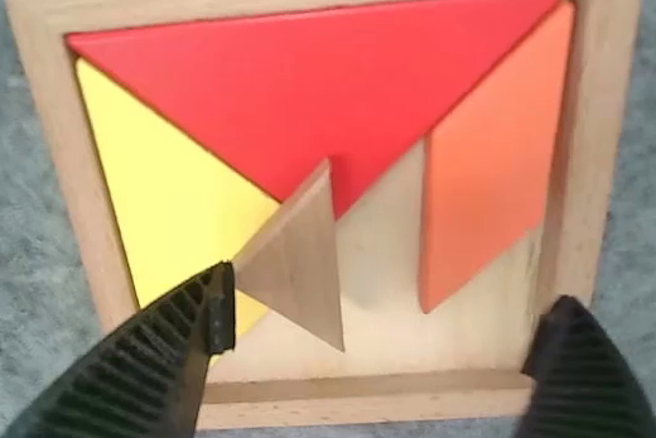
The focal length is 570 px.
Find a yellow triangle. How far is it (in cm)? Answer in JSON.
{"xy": [162, 200], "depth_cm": 13.9}
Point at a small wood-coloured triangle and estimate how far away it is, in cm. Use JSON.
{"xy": [300, 269], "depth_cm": 12.9}
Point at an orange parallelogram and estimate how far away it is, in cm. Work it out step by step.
Position in the image: (490, 168)
Opposite edges: (426, 148), (552, 166)
Size in the image = sqrt((552 - 426)^2 + (166 - 148)^2) = 127 px
Real size: about 2.8 cm
Distance = focal length * real size / size in the image = 570 * 2.8 / 127 = 12.6 cm
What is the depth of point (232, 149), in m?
0.131
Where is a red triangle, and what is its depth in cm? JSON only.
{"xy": [332, 80], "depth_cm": 12.2}
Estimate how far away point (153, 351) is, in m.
0.098
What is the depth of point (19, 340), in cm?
16.7
